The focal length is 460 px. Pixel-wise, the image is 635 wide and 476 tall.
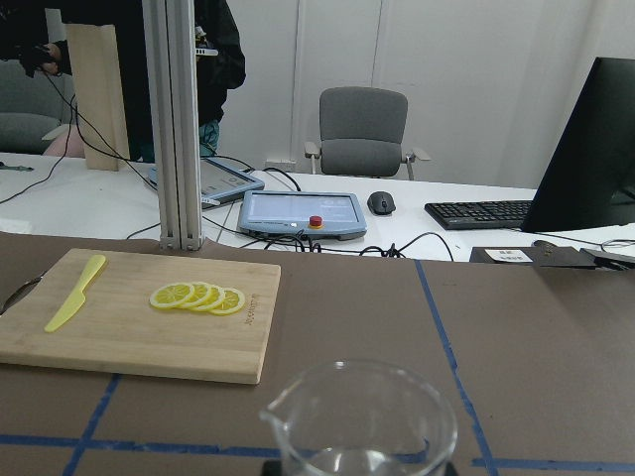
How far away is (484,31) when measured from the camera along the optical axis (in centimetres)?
240.5

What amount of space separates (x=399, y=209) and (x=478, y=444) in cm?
83.4

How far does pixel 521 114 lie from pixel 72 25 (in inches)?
89.92

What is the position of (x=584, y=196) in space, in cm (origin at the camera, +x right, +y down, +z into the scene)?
(49.1, -7.3, 84.4)

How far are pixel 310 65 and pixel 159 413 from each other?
226.1 cm

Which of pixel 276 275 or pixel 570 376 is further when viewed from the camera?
pixel 276 275

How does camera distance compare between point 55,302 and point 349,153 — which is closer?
point 55,302

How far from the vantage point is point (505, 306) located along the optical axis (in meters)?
0.69

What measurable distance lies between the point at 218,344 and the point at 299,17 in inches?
85.72

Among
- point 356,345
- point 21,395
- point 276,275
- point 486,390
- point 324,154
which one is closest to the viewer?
point 21,395

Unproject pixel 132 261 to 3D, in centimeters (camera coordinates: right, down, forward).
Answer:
(-28.3, 3.8, 69.6)

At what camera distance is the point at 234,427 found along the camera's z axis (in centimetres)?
46.6

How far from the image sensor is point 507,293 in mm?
729

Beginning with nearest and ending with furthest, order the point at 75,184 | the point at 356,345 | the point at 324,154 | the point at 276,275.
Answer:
the point at 356,345 < the point at 276,275 < the point at 75,184 < the point at 324,154

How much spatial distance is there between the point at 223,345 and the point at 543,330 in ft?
1.46

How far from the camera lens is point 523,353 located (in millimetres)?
604

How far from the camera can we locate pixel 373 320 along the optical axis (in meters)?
0.64

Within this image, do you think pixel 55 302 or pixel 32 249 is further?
pixel 32 249

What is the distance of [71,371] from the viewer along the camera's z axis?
0.52 metres

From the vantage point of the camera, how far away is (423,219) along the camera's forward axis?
1.20 meters

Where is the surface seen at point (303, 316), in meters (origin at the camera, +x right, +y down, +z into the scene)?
(-0.022, 0.112, 0.637)

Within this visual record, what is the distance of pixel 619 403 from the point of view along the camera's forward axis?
53.5 centimetres

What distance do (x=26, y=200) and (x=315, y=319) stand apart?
2.957 feet
